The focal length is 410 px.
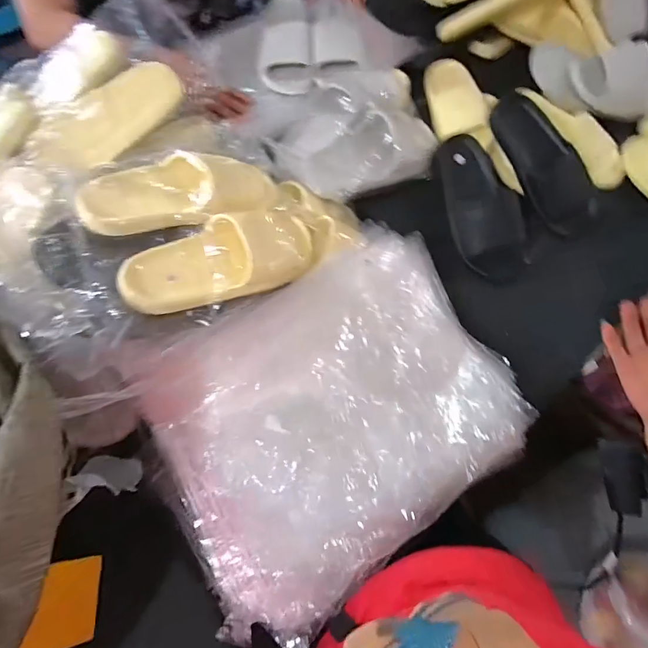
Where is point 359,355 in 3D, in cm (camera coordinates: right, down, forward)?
(5.1, 4.2, 55.6)

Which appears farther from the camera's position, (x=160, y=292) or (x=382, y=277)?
(x=382, y=277)

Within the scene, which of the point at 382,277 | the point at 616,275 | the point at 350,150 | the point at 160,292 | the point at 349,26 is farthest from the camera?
the point at 349,26

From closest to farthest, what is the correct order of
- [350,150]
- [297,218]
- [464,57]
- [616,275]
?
1. [297,218]
2. [350,150]
3. [616,275]
4. [464,57]

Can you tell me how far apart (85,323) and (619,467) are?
0.609 meters

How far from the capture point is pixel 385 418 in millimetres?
535

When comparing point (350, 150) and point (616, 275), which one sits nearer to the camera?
point (350, 150)

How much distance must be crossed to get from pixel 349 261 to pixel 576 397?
50.6 cm

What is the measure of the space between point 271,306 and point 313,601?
1.102 ft

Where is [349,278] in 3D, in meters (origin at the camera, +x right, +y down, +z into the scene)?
(0.037, -0.062, 0.554)

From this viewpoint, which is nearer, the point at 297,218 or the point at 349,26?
the point at 297,218

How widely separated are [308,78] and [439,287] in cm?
53.3

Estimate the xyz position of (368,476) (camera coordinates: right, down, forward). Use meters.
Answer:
(0.056, 0.183, 0.498)

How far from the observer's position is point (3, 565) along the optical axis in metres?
0.357

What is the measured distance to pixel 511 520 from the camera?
81.4 cm

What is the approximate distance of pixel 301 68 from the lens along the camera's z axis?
82.2 centimetres

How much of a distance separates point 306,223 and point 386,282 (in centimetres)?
15.4

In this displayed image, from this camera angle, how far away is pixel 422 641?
0.741 feet

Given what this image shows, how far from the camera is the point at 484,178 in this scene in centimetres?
69.0

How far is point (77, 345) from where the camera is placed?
0.474 meters

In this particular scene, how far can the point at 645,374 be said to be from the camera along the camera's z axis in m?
0.416

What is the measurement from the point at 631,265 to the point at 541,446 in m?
0.391

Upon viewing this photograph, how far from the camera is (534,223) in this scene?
0.697 metres
